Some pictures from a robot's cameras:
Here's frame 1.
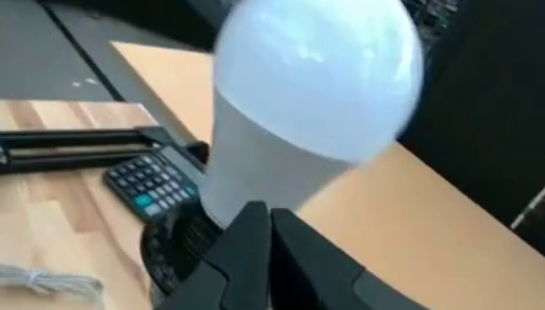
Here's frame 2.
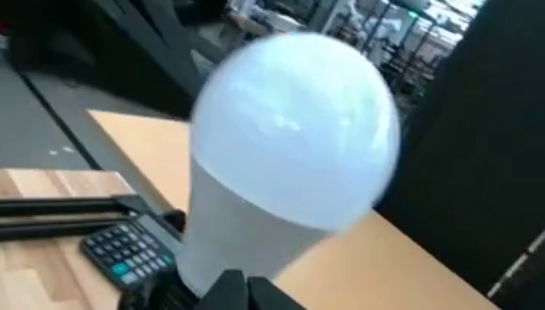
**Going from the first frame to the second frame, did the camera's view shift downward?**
No.

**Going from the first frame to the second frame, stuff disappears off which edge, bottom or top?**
Bottom.

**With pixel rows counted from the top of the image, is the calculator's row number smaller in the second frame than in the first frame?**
No.

